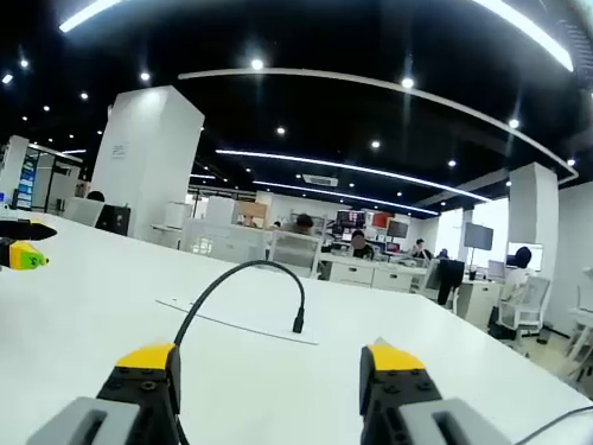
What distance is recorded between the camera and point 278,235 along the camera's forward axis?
2.261m

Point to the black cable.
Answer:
(196, 306)

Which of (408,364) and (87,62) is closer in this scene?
(408,364)

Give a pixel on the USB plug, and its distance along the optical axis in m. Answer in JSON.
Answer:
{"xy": [299, 320], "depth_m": 0.396}

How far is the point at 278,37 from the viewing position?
7.094 feet

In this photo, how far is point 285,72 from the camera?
2.400 metres

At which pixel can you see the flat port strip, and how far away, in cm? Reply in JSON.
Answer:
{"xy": [229, 320], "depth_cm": 39.3}

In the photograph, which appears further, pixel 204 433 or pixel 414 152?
pixel 414 152

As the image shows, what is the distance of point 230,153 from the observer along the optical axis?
5050 millimetres

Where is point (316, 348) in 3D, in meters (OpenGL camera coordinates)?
(0.034, -0.194, -0.355)

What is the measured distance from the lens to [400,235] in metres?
5.004

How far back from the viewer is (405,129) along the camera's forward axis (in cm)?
358.4

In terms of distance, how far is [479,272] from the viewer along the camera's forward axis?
240.5cm

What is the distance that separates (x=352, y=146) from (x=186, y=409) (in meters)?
4.844

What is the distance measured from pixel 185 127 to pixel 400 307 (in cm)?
332.7

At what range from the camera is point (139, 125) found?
8.068 ft

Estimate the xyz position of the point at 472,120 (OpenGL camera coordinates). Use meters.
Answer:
(2.586, 1.446, -2.745)

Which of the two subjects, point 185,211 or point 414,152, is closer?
point 185,211

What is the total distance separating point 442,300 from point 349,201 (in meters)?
3.556

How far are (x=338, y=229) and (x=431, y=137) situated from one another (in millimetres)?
2649
